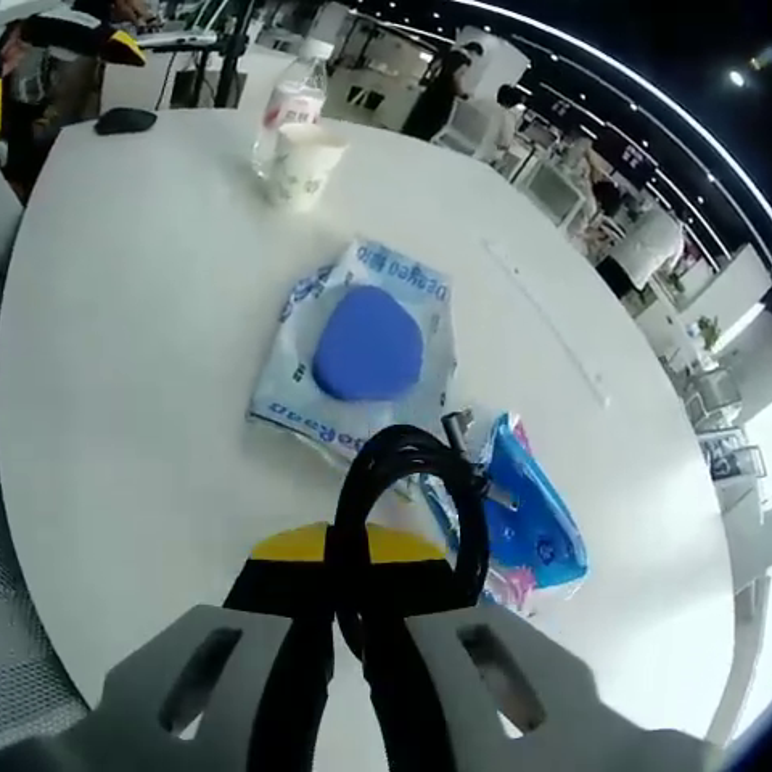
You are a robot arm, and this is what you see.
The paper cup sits 251 mm from the camera.
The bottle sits 248 mm from the camera.
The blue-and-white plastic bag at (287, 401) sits 195 mm from the camera.
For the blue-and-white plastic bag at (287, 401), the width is 125 mm.
